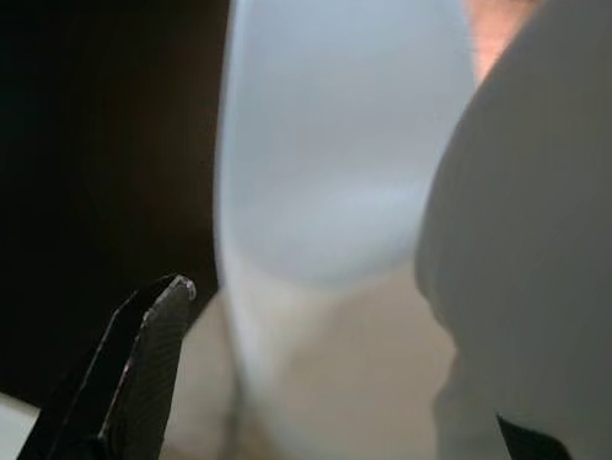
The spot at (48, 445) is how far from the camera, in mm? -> 68 millimeters
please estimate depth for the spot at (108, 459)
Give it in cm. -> 7.1 centimeters
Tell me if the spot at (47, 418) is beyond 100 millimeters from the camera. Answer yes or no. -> No
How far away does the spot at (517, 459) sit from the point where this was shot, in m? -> 0.085 meters
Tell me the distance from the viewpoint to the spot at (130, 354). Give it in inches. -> 3.1 inches
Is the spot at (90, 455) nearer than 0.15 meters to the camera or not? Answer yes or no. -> Yes
